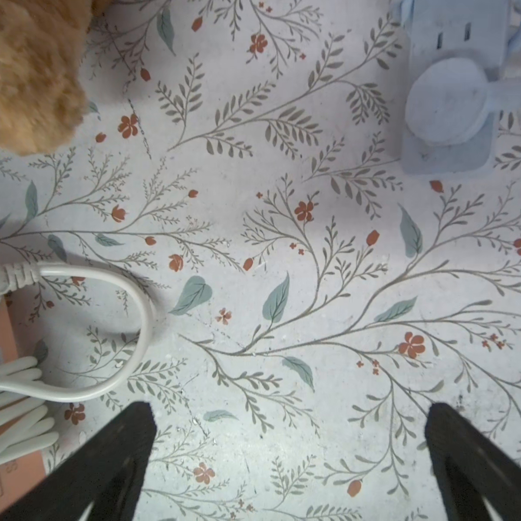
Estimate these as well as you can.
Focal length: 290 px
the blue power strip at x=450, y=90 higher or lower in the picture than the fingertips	higher
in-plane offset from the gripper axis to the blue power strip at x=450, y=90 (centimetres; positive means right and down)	7, -9
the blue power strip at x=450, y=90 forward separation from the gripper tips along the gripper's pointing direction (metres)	0.09
